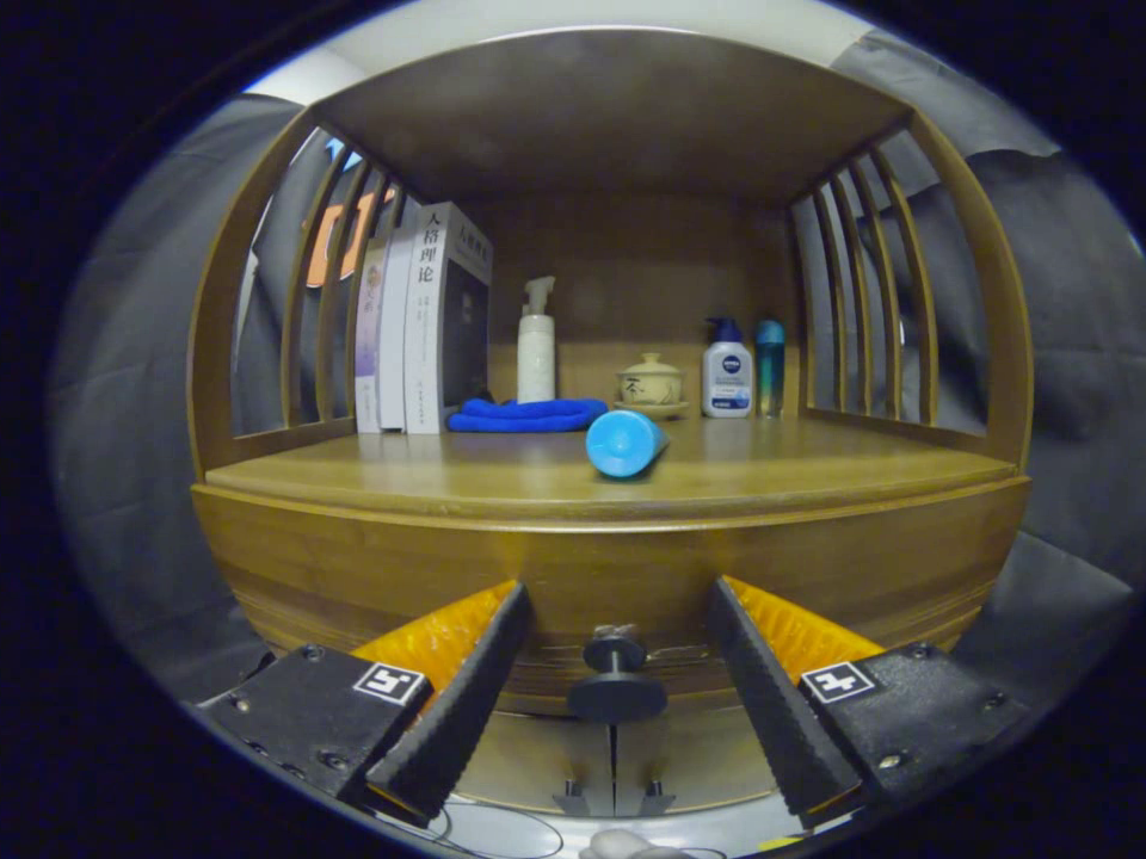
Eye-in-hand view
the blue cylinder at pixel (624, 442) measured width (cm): 3.3
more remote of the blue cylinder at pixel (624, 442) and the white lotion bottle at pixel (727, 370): white lotion bottle
